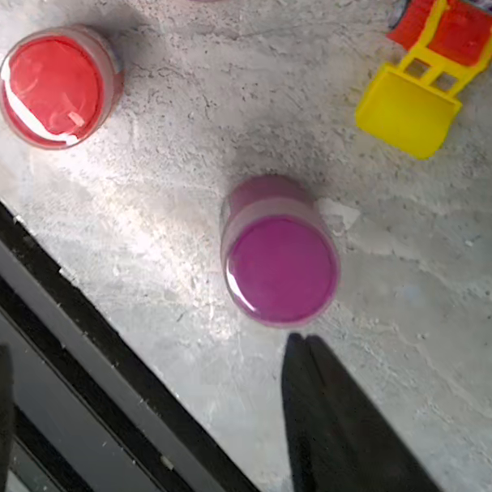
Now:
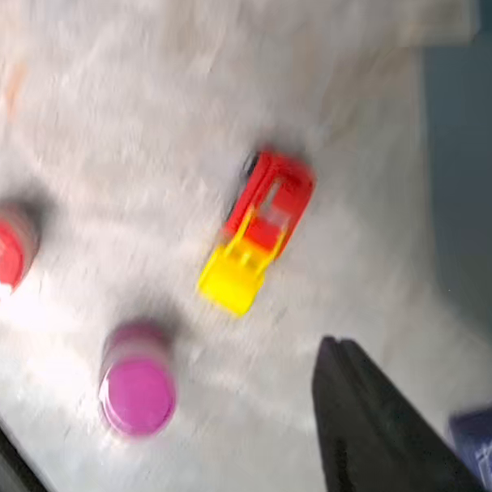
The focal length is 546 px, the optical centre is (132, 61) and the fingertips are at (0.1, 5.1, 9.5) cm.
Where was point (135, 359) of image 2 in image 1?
[272, 221]
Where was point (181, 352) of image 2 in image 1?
[333, 212]
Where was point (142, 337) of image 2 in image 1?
[278, 193]
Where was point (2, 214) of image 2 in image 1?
[69, 40]
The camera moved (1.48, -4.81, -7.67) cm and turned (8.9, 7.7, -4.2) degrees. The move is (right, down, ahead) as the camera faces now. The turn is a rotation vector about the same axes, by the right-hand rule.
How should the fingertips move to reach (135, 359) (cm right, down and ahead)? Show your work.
In image 1: (272, 221)
Lens distortion: small
Without the rotation = (272, 221) rotated by (-8.9, -7.7, 4.2) degrees = (186, 321)
Shift in x = 186 - 135 = 51 px
Pixels from centre = 186 - 132 = 54 px
Depth = (focal length * move right - pixels from centre * move ahead) / shift = (546 * 1.48 - 54 * (-7.67)) / 51 = (808.08 - (-414.18)) / 51 = 1222.26 / 51 = 24.0 cm
Right of the camera: about 0.1 cm
Down from the camera: about 12.3 cm
Offset = (right, down, depth) - fingertips = (0.1, 12.3, 24.0) - (0.1, 5.1, 9.5) = (0.0, 7.2, 14.5) cm
If I closed now, would that point be between the fingertips? no
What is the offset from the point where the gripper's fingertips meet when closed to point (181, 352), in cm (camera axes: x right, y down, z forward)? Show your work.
In image 1: (333, 212)
Lens distortion: small
Without the rotation = (333, 212) rotated by (-8.9, -7.7, 4.2) degrees = (247, 312)
Shift in x = 247 - 181 = 66 px
Pixels from centre = 247 - 132 = 115 px
Depth = (focal length * move right - pixels from centre * move ahead) / shift = (546 * 1.48 - 115 * (-7.67)) / 66 = (808.08 - (-882.05)) / 66 = 1690.13 / 66 = 25.6 cm
Right of the camera: about 2.3 cm
Down from the camera: about 12.8 cm
Offset = (right, down, depth) - fingertips = (2.3, 12.8, 25.6) - (0.1, 5.1, 9.5) = (2.2, 7.7, 16.1) cm
If I closed now, would that point be between the fingertips? no
